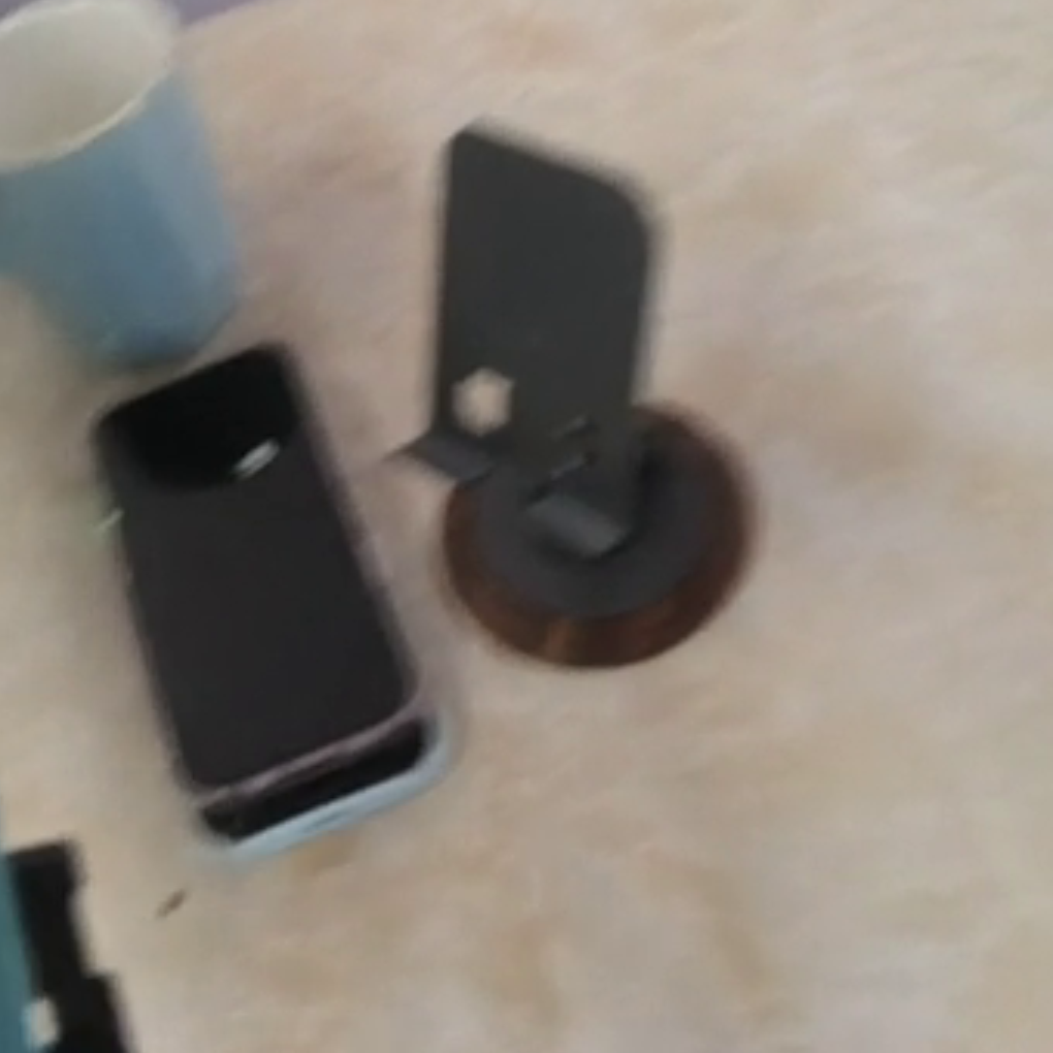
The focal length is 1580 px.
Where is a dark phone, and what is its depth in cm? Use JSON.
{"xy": [280, 676], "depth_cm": 43.5}
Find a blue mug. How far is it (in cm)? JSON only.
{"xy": [54, 212], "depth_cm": 47.8}
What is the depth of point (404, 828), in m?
0.418
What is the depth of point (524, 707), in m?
0.434
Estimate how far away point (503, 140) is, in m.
0.378
